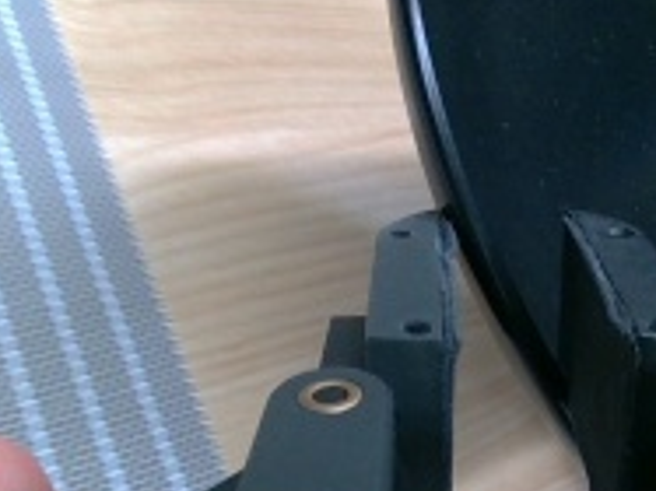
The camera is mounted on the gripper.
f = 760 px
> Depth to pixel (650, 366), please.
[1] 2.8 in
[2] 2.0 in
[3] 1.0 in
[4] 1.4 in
1
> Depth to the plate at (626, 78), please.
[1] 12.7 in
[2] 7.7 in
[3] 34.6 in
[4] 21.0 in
2
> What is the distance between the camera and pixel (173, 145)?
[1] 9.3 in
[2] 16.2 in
1
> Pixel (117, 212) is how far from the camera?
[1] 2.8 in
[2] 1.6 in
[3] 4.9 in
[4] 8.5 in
4
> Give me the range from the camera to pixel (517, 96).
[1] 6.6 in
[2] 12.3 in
1
